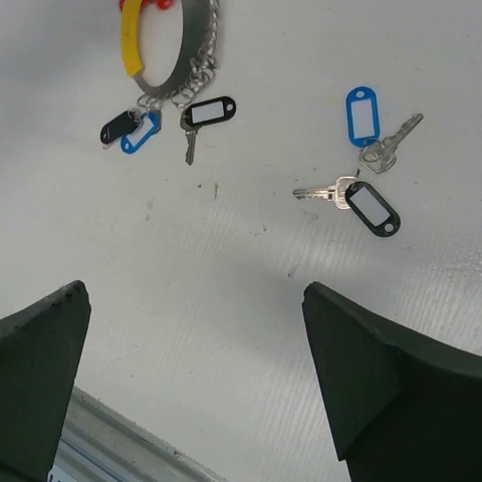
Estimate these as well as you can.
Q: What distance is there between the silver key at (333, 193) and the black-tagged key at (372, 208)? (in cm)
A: approx 3.1 cm
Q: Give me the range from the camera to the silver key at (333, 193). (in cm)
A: That's 30.7 cm.
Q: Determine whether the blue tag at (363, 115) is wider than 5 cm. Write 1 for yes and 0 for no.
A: 0
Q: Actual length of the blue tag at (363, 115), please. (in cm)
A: It measures roughly 4.8 cm.
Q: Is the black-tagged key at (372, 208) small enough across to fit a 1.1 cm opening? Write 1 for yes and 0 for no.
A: 0
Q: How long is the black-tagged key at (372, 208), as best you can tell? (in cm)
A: My estimate is 4.8 cm.
